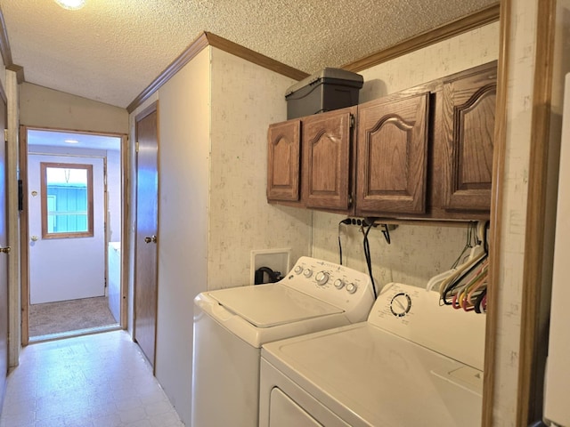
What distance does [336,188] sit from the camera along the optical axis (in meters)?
1.61

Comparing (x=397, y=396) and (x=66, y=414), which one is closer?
(x=397, y=396)

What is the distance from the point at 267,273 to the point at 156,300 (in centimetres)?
106

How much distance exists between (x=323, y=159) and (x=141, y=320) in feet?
7.59

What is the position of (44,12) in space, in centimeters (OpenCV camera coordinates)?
(-121, -101, 182)

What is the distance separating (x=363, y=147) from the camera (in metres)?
1.47

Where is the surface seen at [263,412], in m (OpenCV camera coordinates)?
(-0.08, 0.69, 1.26)

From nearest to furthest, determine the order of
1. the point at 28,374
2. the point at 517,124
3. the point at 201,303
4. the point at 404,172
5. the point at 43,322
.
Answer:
the point at 517,124 → the point at 404,172 → the point at 201,303 → the point at 28,374 → the point at 43,322

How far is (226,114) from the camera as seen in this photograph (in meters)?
1.92

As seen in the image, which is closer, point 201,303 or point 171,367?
point 201,303

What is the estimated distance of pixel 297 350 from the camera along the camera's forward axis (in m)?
1.26

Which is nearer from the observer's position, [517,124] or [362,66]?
[517,124]

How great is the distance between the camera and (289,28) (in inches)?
67.2

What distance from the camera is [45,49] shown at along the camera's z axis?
7.50 ft

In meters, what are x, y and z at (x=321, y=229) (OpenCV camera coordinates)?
(0.23, 0.10, 2.23)

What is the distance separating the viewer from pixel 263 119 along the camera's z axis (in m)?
2.05

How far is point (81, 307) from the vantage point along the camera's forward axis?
14.7 feet

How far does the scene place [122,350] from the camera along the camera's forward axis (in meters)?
3.13

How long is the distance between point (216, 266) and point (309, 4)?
1.32m

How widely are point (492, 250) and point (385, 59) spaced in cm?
143

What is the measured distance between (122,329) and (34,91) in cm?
229

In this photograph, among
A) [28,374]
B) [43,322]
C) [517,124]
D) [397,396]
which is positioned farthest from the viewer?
[43,322]

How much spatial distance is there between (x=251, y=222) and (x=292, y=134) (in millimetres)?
544
